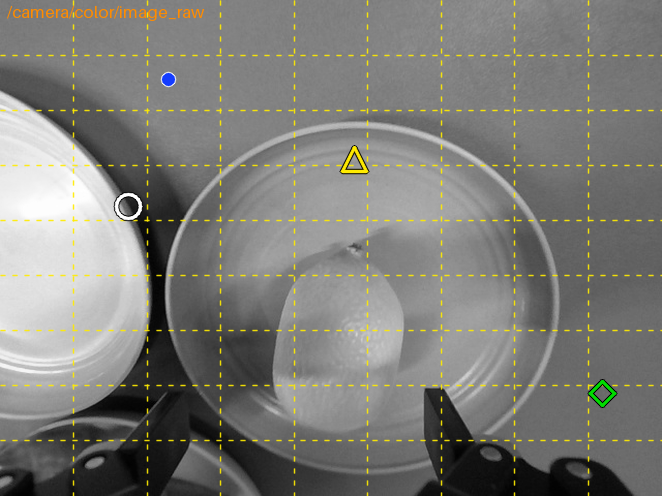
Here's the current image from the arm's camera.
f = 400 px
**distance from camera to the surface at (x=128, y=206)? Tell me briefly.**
I'd estimate 216 mm.

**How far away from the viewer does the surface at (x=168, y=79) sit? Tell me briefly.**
I'd estimate 193 mm.

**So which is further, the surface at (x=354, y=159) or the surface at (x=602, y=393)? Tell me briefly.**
Farther: the surface at (x=602, y=393)

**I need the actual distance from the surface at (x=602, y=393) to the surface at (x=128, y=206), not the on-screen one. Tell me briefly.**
Around 286 mm.

